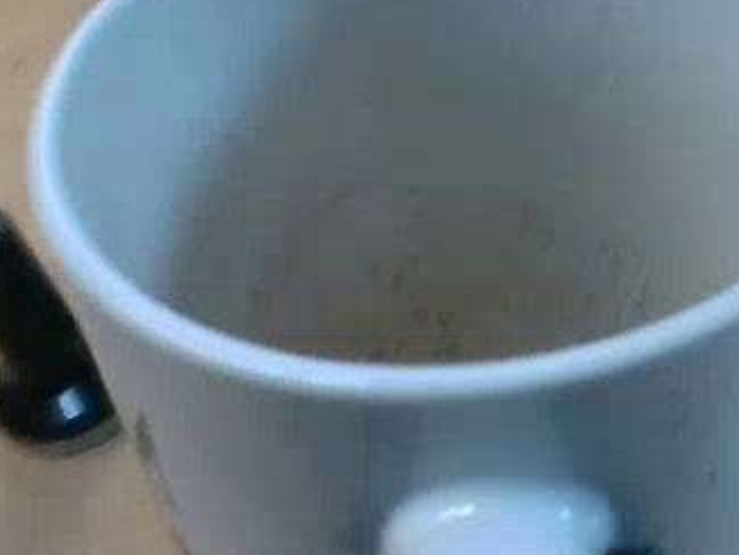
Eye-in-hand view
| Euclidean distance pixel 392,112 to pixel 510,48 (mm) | 17 |
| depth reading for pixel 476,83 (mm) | 176 |
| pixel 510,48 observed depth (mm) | 173 |
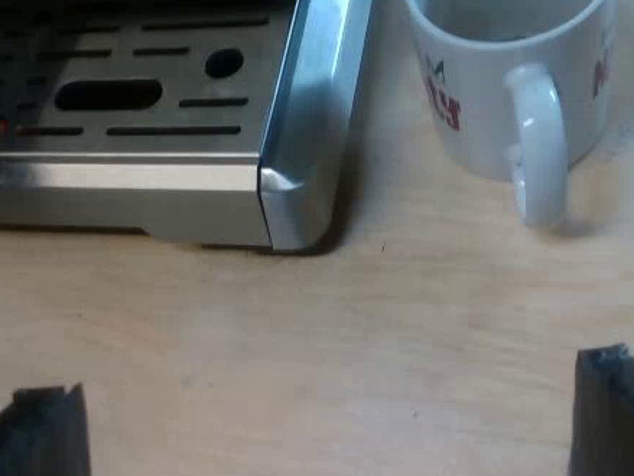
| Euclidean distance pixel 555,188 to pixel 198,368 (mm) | 176 |
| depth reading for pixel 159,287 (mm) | 429 |
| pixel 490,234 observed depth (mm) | 404 |
